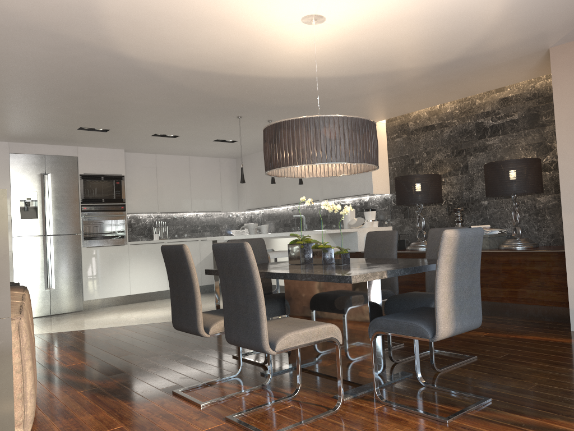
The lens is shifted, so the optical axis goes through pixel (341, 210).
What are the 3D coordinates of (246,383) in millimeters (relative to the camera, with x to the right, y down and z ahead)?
(-639, 1165, 3335)

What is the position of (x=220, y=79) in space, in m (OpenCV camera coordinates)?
(-1.16, -1.26, 4.73)

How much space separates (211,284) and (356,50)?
5.93 meters

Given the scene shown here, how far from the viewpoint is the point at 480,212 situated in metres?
6.04

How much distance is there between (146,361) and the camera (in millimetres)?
4109

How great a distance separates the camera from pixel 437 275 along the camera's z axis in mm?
2500

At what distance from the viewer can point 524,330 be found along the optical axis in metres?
4.43

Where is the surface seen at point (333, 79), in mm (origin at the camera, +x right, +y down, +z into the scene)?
(-79, -1312, 4958)

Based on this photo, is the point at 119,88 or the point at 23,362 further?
the point at 119,88

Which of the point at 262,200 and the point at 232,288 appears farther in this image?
the point at 262,200

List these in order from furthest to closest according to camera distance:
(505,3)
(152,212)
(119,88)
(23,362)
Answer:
(152,212) > (119,88) > (505,3) > (23,362)

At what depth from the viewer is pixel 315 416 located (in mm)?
2616

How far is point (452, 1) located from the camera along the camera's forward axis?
336cm

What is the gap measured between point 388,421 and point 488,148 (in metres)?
4.16

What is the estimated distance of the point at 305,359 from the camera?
139 inches

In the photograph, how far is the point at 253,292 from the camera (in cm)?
245

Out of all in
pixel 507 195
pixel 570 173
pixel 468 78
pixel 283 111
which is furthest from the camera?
pixel 283 111

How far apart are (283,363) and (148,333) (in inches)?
90.4

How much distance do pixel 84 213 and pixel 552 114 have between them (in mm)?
6688

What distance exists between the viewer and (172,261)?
3.08 m

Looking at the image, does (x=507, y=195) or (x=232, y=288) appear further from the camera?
(x=507, y=195)

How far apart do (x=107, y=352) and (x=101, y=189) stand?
3935 millimetres

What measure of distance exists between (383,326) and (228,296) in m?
0.87
